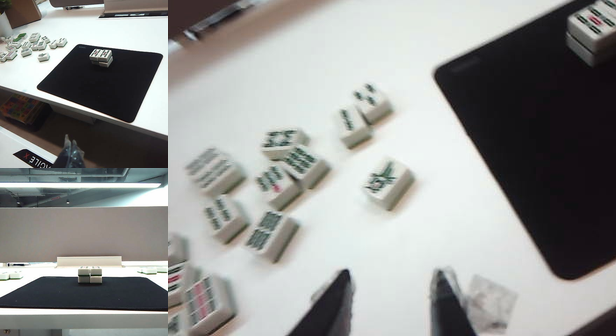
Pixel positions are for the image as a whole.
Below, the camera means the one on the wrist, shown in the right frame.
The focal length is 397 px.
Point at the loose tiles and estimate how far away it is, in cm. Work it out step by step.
Pixel: (274, 177)
Endpoints: (264, 172), (290, 203)
Apparent size = sqrt((290 - 264)**2 + (203 - 172)**2) = 40 px
Physical size ~ 4.6 cm
Depth = focal length * physical size / apparent size = 397 * 4.6 / 40 = 45.7 cm
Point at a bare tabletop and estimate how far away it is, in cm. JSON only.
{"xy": [433, 169], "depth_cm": 40.3}
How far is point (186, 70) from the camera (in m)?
0.67
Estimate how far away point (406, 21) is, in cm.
57.5
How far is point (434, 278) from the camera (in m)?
0.33
